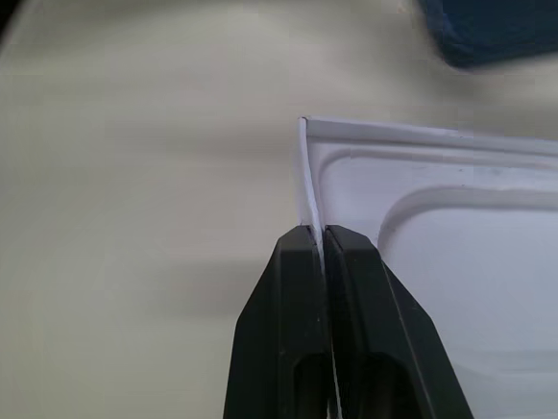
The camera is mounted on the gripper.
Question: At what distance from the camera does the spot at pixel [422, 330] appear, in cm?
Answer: 6.3 cm

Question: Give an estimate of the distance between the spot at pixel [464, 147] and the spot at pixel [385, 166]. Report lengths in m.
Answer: 0.030 m

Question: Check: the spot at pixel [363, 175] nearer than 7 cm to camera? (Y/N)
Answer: N

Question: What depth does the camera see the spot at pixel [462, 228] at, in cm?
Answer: 11.7 cm

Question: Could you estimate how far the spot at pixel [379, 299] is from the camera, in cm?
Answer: 6.5 cm

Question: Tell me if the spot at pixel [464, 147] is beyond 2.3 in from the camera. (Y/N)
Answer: Y

